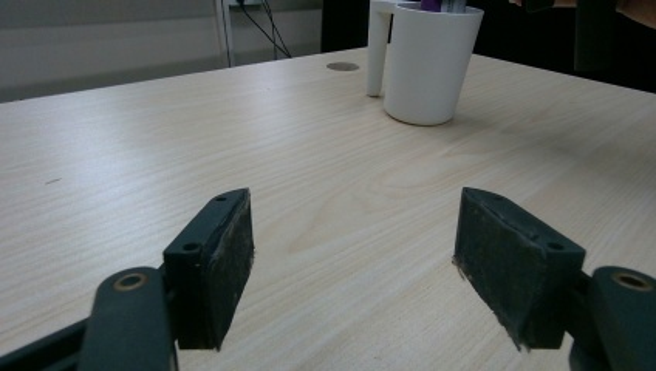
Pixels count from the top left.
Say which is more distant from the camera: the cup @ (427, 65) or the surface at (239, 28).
The surface at (239, 28)
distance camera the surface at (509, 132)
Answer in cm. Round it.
31 centimeters
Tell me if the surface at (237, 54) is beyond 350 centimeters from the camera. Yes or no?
No
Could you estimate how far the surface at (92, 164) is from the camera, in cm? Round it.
24 centimeters
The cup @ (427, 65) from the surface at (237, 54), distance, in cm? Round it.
152 centimeters
